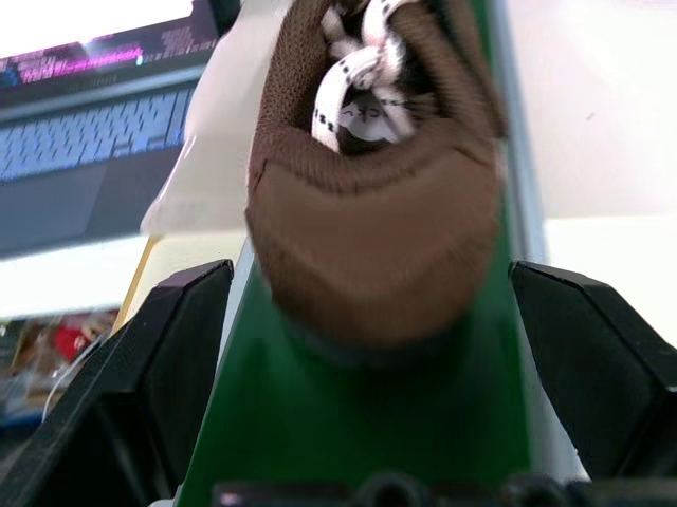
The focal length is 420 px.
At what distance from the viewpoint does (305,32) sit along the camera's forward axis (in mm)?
105

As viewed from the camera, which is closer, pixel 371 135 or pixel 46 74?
pixel 371 135

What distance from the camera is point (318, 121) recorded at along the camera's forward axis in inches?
3.92

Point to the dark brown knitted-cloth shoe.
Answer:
[372,226]

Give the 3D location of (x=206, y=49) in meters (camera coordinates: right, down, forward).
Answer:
(-0.120, -0.187, 0.377)

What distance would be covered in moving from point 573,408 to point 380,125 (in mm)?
81

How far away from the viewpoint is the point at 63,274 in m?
0.322

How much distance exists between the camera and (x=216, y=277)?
8.9cm

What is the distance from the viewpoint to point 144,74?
1.305 ft

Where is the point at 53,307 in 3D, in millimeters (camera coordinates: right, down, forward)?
(-209, 39, 303)

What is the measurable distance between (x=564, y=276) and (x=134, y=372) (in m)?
0.081

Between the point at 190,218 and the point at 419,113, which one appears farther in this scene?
the point at 190,218

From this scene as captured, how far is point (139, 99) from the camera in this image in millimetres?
428

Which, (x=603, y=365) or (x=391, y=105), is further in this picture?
(x=391, y=105)

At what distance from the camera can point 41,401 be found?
61.3cm

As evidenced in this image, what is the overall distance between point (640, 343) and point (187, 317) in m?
0.075

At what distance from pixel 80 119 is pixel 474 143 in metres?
0.469

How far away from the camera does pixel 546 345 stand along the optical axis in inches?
3.45

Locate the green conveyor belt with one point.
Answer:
(360, 424)
